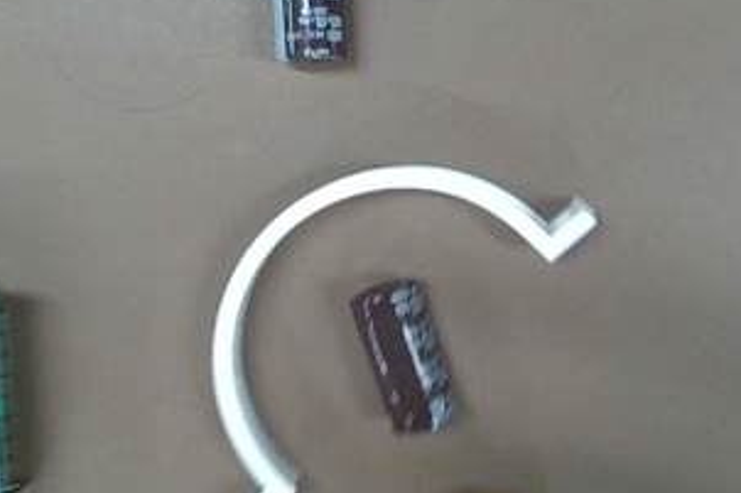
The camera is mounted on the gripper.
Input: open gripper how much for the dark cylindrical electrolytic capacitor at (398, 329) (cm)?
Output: 2.9cm
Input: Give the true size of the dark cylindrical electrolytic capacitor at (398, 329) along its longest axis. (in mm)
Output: 64mm
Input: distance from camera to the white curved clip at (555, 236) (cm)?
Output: 38.9cm
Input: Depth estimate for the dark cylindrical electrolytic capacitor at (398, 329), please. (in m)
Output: 0.397m
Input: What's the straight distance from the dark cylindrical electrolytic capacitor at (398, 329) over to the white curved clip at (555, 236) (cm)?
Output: 7.5cm
